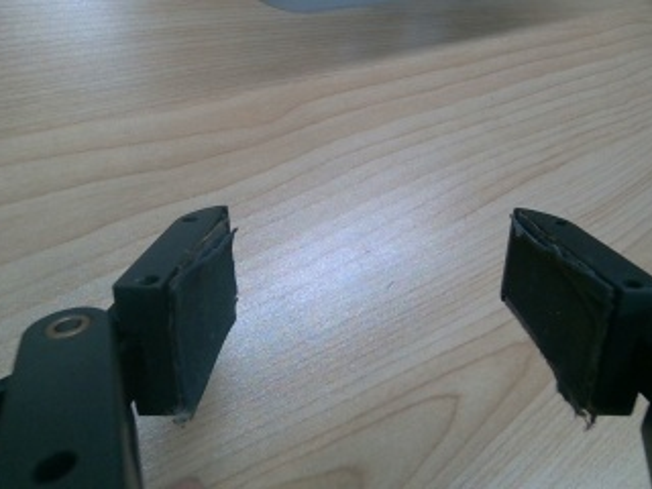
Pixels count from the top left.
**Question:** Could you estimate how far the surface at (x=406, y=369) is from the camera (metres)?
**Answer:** 0.140 m

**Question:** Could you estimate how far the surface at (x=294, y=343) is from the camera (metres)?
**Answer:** 0.136 m

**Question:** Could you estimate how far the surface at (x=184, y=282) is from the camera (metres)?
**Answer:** 0.077 m

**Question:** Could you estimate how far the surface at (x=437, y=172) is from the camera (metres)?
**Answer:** 0.188 m

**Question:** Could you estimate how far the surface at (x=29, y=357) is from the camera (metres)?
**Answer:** 0.064 m

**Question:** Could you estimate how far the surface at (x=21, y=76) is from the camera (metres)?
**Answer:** 0.157 m

